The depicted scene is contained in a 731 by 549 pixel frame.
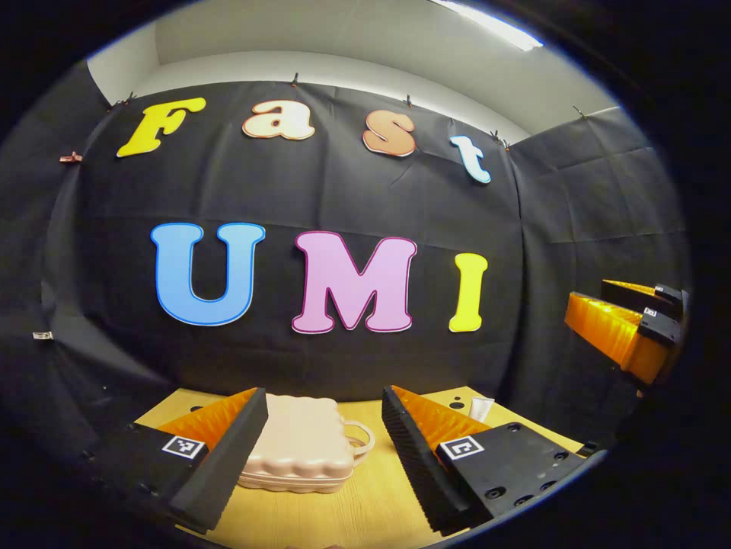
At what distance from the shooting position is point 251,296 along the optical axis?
58.5 cm

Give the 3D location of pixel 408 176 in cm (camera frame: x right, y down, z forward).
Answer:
(15.8, -38.1, 78.4)

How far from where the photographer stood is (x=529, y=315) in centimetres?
89.9

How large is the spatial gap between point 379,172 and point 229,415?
2.642ft

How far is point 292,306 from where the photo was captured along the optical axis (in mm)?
623

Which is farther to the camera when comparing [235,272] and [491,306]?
[491,306]

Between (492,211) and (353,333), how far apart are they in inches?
31.51

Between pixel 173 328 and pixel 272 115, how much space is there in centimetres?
84.0

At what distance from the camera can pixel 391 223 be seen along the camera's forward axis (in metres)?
0.736

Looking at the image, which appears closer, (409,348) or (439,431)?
(439,431)

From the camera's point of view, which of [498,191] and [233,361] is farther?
[498,191]

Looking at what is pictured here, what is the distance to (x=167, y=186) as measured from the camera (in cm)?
49.1

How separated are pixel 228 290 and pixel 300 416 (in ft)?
1.294

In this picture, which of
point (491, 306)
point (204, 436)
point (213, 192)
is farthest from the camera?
point (491, 306)

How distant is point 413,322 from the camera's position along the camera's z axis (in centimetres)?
75.0

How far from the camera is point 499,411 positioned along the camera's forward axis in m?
0.654

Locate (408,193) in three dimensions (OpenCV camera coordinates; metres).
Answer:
(0.149, -0.304, 0.774)

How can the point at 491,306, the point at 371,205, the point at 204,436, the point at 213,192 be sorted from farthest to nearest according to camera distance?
the point at 491,306, the point at 371,205, the point at 213,192, the point at 204,436

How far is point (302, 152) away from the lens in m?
0.654

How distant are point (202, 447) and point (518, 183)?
1.473m

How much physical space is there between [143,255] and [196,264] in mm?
190

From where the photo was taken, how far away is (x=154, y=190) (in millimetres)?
477

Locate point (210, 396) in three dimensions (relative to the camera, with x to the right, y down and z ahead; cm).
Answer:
(-52.0, 48.6, 62.7)
